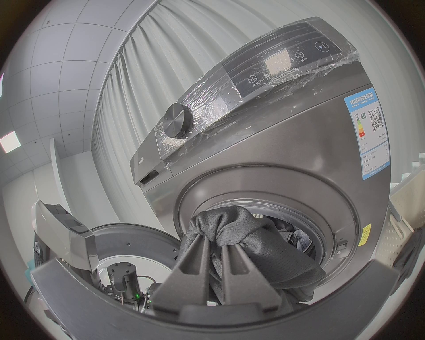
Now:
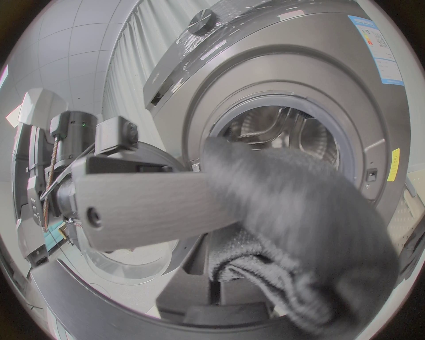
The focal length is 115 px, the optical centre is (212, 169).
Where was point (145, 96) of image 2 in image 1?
[133, 173]
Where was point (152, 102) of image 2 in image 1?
[141, 182]
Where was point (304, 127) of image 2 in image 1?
hidden
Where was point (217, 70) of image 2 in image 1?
[196, 176]
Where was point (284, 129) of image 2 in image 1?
hidden
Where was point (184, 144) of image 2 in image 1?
[176, 222]
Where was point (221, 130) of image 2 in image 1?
hidden
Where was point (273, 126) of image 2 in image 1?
hidden
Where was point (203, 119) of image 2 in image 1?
[190, 209]
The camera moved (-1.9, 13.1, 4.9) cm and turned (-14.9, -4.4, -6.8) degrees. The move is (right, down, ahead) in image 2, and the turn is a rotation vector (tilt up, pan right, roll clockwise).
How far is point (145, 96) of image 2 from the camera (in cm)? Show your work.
Match in image 1: (133, 173)
Lens distortion: too large to triangulate
Estimated depth ≈ 30.5 cm
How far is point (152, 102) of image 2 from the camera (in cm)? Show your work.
Match in image 1: (141, 182)
Lens distortion: too large to triangulate
Estimated depth ≈ 29.5 cm
